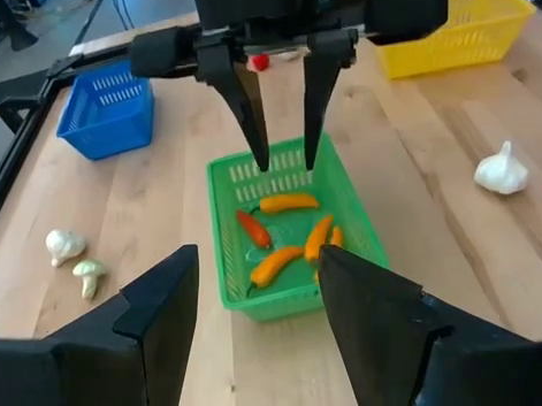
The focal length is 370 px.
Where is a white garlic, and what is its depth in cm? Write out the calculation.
Pixel: (501, 175)
Edge pixels: (488, 156), (516, 191)
Apparent span = √((516 − 488)² + (191 − 156)²) = 45 px
True span ≈ 3.5 cm
Distance = focal length × true span / apparent span = 370 × 3.5 / 45 = 28.8 cm
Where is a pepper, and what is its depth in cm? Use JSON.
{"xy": [260, 237], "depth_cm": 33.3}
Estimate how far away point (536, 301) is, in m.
0.253
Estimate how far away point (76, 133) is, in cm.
45.3
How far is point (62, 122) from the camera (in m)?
0.470
